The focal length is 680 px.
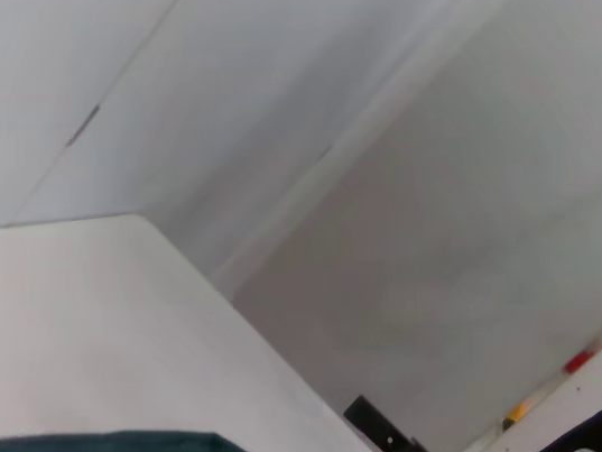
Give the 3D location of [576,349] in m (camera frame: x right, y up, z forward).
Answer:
(0.645, -0.289, 1.637)

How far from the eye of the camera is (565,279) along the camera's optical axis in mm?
1622

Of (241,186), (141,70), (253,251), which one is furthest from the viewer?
(253,251)

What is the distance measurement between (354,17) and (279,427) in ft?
1.656

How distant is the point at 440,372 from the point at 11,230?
129.1 centimetres

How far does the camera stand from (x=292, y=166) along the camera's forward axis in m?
1.214

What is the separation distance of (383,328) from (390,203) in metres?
0.311

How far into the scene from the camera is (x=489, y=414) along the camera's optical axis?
1.712 m

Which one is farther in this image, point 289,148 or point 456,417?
point 456,417

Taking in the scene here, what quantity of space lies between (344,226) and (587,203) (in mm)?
548

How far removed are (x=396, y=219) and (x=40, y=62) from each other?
1.239 m

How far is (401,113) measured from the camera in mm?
1589

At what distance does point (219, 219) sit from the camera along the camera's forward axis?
1.120 metres

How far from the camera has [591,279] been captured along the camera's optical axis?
1.621 metres

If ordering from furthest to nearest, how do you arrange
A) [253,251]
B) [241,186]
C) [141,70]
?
[253,251], [241,186], [141,70]

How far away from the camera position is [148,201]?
0.823 metres

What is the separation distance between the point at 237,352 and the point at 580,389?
1.259 metres

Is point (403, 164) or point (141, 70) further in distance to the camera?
point (403, 164)

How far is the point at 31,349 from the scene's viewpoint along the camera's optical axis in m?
0.525

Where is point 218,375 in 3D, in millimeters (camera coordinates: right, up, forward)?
(-84, -151, 689)

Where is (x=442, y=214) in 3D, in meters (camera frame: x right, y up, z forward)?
(0.331, 0.026, 1.614)

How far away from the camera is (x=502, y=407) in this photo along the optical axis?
170.2cm
